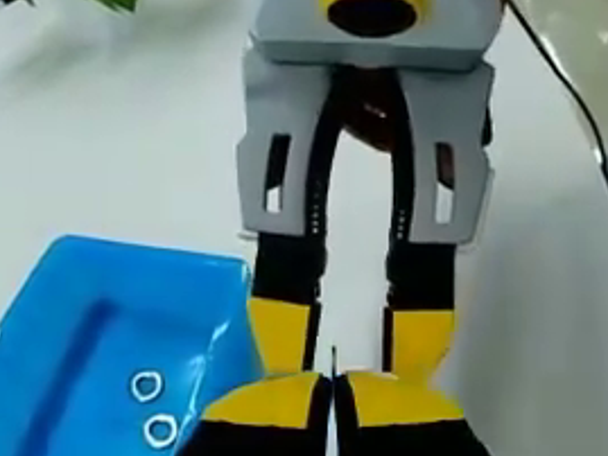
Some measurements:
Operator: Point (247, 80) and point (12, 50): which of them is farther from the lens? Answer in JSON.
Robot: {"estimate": "point (12, 50)"}
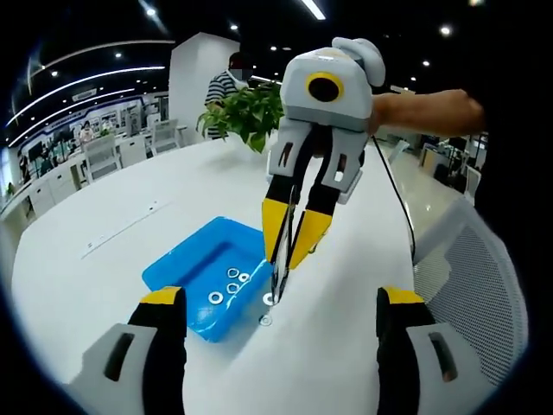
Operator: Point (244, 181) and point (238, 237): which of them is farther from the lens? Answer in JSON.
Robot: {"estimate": "point (244, 181)"}
